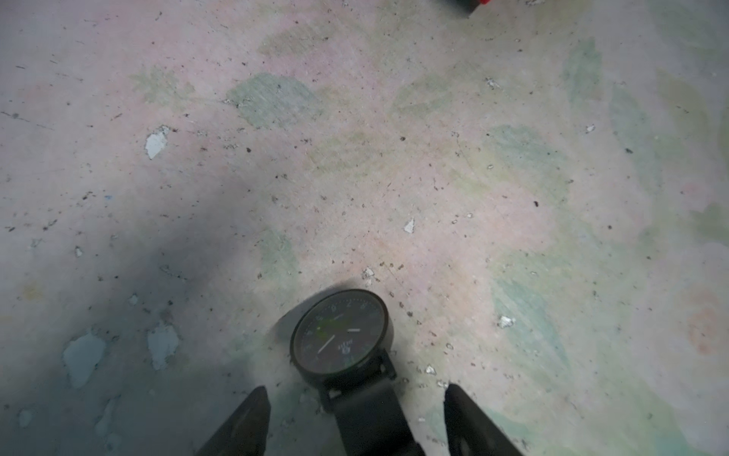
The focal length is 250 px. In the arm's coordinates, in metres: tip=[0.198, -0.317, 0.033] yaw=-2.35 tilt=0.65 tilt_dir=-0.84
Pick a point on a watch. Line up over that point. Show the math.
Watch: pixel (340, 333)
Going straight down, the gripper lands at: (356, 389)
Gap right in the image ≈ -0.006 m
Gap up in the image ≈ 0.019 m
Image right, in the arm's axes = (cos(yaw), sin(yaw)) = (cos(-2.35), sin(-2.35)) = (-0.703, -0.711)
Image up, in the arm's axes = (-sin(yaw), cos(yaw)) = (0.711, -0.703)
Move = gap right × image right + gap up × image up = -0.006 × (-0.703, -0.711) + 0.019 × (0.711, -0.703) = (0.018, -0.009) m
Goal = tip + move = (0.198, -0.317) + (0.018, -0.009) = (0.216, -0.326) m
Distance to move = √(0.018² + (-0.009)²) = 0.02012 m
Already lined up (within 0.02 m)? 0.02012 ≥ 0.02, so no
